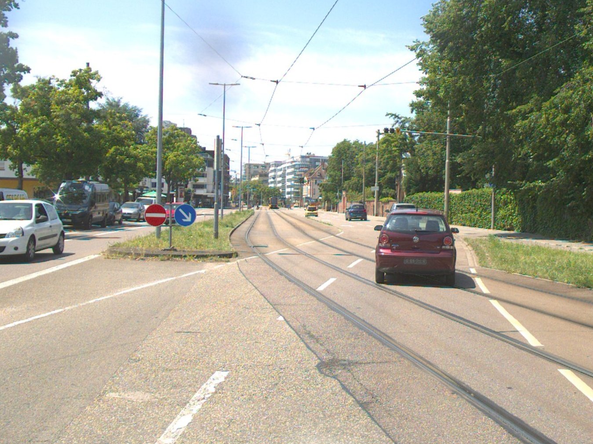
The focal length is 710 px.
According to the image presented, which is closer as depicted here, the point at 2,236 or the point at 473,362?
the point at 473,362

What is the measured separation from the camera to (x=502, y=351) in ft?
24.3

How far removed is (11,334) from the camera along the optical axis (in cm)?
819

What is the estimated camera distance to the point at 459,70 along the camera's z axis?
3468cm

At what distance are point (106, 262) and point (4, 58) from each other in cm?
1644

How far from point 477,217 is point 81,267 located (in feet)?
115

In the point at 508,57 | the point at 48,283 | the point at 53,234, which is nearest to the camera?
the point at 48,283

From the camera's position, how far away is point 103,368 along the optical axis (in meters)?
6.55

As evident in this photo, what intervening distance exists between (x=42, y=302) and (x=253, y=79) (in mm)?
14734

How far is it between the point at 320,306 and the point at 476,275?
633cm

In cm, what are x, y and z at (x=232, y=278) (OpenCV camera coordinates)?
(-129, 109, 1459)

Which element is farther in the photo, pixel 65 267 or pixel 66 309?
pixel 65 267

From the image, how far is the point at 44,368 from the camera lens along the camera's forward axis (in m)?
6.59

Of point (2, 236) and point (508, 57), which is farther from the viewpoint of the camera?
point (508, 57)

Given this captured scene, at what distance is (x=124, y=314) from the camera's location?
9.56m

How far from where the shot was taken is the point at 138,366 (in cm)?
669

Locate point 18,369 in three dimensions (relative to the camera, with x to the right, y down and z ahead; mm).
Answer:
(-2430, 1233, 6453)

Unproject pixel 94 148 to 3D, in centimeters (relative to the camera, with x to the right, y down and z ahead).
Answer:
(-1319, -463, 4749)

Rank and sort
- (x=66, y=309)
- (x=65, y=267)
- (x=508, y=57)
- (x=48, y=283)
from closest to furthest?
(x=66, y=309), (x=48, y=283), (x=65, y=267), (x=508, y=57)

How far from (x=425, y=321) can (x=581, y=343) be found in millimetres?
2130

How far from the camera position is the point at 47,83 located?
47.7m

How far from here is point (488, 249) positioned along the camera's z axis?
24.2 metres

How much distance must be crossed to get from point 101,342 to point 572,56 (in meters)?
28.2
